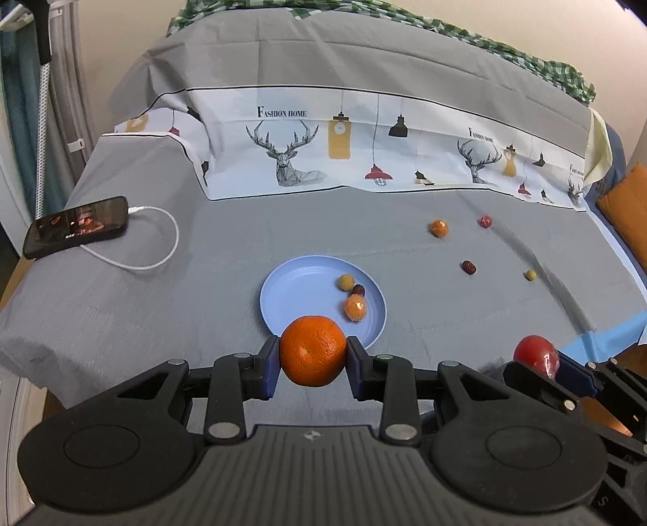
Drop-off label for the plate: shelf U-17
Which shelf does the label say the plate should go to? Shelf U-17
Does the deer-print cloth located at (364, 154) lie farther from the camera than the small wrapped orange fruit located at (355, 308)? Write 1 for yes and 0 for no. 1
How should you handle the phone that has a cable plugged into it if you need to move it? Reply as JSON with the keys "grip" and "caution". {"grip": "hold it gently by its side edges", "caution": "avoid pressing the screen or tugging the plugged-in cable"}
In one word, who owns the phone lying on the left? Unknown
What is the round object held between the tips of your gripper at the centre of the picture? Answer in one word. Orange
